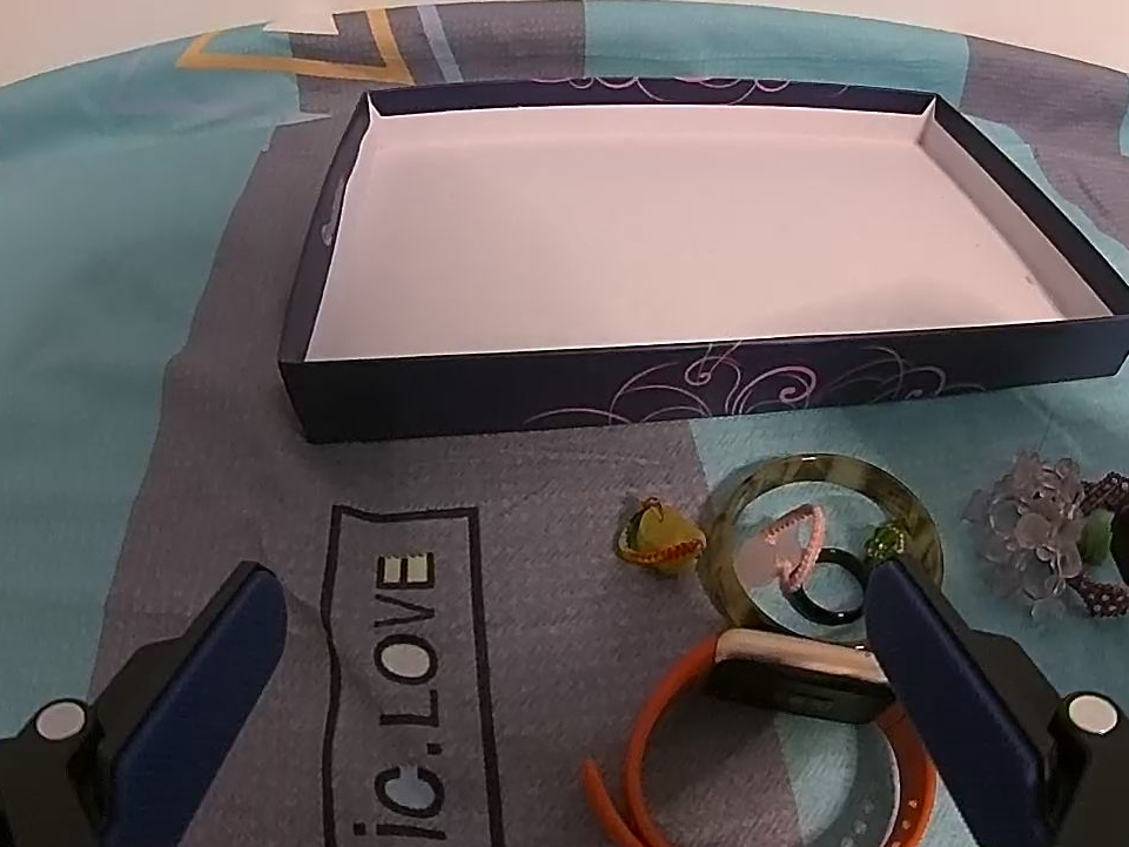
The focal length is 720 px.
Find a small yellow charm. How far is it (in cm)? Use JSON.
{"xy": [656, 538], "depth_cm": 17.3}
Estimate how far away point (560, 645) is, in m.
0.160
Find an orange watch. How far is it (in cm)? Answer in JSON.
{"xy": [799, 677], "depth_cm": 13.3}
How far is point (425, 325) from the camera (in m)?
0.236
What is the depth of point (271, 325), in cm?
23.5
